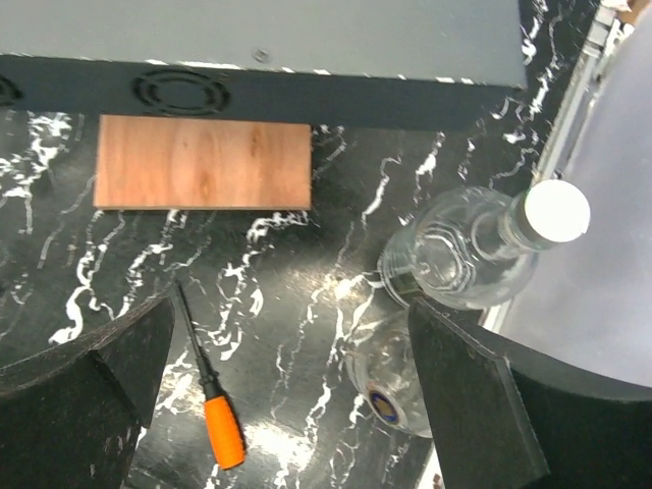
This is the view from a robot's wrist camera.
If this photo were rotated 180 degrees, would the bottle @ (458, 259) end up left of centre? yes
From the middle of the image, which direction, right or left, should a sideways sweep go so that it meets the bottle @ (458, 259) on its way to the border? right
